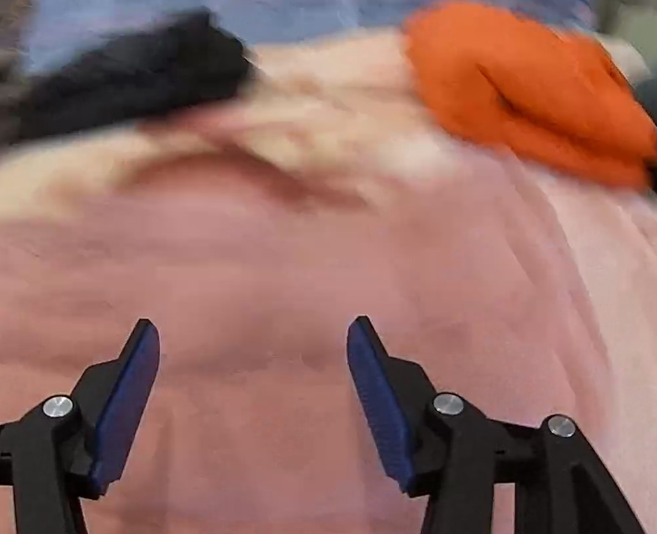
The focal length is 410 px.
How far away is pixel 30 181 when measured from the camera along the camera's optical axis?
1.012 ft

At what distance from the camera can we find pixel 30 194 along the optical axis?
0.295 meters

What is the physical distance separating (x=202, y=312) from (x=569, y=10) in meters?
1.080

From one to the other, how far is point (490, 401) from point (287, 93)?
45.5 centimetres

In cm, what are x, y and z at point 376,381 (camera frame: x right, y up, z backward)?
(1.3, -2.9, -9.9)

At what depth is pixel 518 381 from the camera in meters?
0.168

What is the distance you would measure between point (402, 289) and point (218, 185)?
6.23 inches

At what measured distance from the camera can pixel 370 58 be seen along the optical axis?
530 mm

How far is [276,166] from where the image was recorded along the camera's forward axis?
30.2cm

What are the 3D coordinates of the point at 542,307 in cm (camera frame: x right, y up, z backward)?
(11.2, -2.3, -19.0)

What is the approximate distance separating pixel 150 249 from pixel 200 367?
9.6 cm

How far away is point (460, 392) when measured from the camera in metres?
0.168

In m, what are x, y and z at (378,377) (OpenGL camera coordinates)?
(0.013, -0.027, -0.099)

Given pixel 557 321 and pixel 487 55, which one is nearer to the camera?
pixel 557 321

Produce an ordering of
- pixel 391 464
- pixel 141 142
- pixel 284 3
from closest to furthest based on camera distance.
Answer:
1. pixel 391 464
2. pixel 141 142
3. pixel 284 3

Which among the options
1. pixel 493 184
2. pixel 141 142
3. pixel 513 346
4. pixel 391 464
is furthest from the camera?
pixel 141 142

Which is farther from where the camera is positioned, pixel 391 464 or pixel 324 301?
pixel 324 301

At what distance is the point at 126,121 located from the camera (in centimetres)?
36.1

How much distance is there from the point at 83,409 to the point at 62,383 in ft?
0.402

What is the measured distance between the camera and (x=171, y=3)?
78.4cm

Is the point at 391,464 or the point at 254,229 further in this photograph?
the point at 254,229

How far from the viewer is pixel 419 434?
8.0cm

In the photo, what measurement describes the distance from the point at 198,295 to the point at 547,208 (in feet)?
0.723
